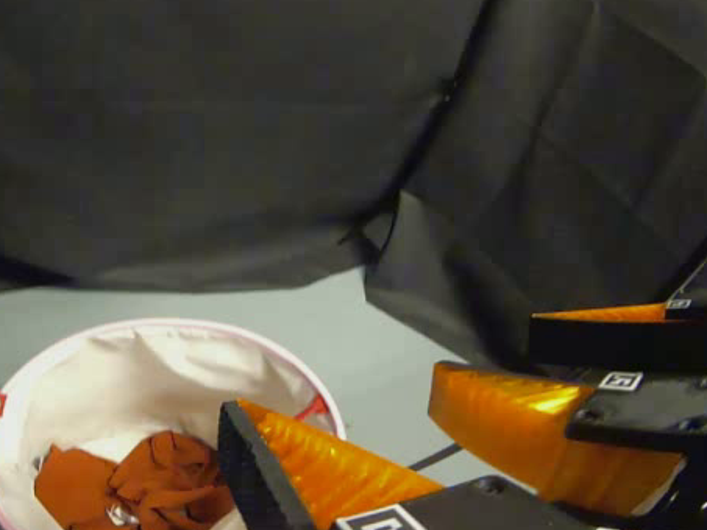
Which has the larger distance to the camera, pixel [10, 172] or pixel [378, 342]?
=> Pixel [378, 342]
Pixel [420, 208] is how far from the camera, in cm?
=> 87.1 centimetres
Quick one: pixel [56, 284] nearer the lens than pixel [323, 38]? Reply YES or NO.
=> NO
If I drew a straight line from pixel [56, 284] to pixel [10, 172], how long would it be, in cm?
=> 32.0 centimetres
What's the camera's distance to pixel [287, 234], in cm?
=> 89.1 centimetres
Pixel [253, 102] is less than 40 centimetres from camera, true? Reply YES or NO.
=> NO
